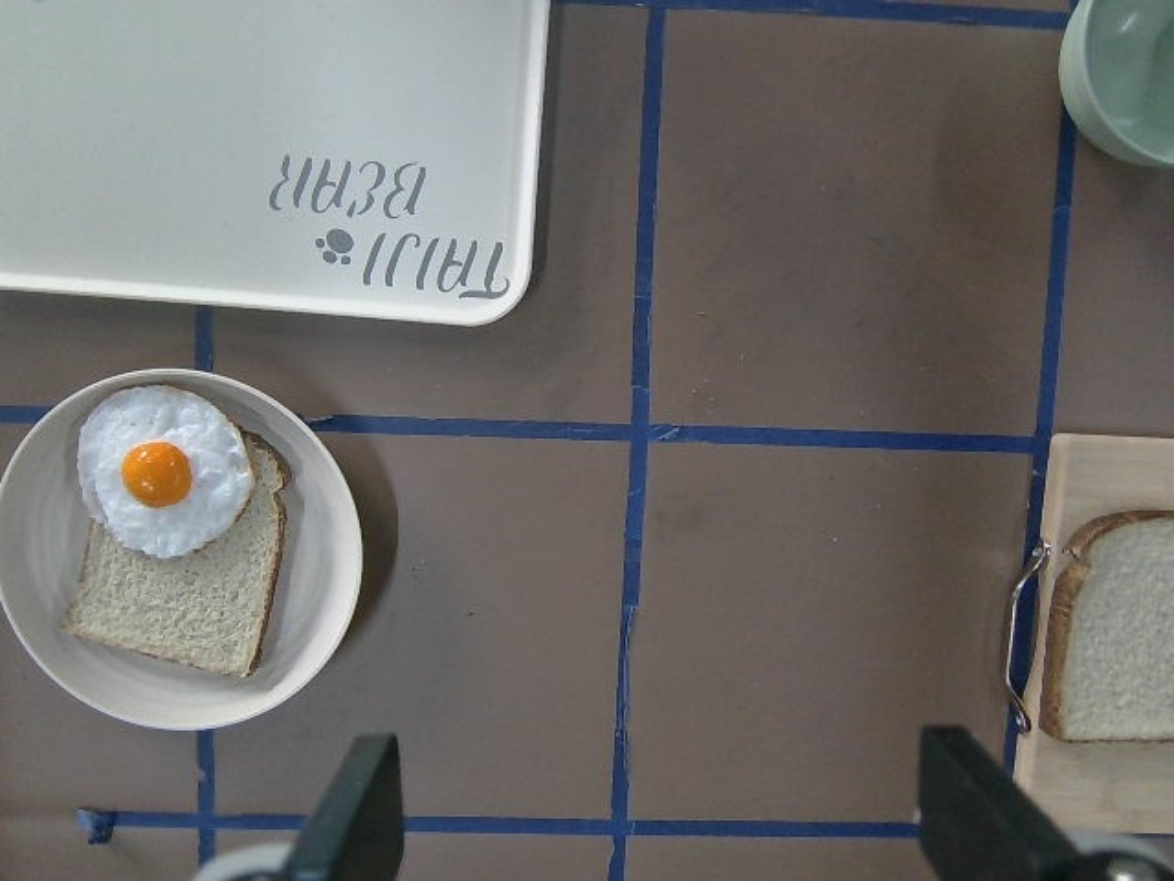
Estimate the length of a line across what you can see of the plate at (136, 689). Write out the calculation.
True size ≈ 19.7 cm
Opposite edges: (180, 369), (180, 729)
Size in the image = 729 - 369 = 360 px
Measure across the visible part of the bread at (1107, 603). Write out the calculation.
True size ≈ 13.4 cm
Opposite edges: (1107, 516), (1107, 740)
Size in the image = 740 - 516 = 224 px
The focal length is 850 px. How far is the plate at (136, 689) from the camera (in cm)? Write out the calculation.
Distance from the camera = focal length × true size / size in the image = 850 × 19.7 / 360 = 46.5 cm
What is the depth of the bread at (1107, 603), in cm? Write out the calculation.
Distance from the camera = focal length × true size / size in the image = 850 × 13.4 / 224 = 50.8 cm
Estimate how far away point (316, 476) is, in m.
0.468
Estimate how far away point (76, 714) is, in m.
0.493
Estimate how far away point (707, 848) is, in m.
0.513
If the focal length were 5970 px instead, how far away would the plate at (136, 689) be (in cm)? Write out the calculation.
Distance from the camera = focal length × true size / size in the image = 5970 × 19.7 / 360 = 326.7 cm
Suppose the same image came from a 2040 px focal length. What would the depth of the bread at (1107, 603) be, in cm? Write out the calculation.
Distance from the camera = focal length × true size / size in the image = 2040 × 13.4 / 224 = 122.0 cm
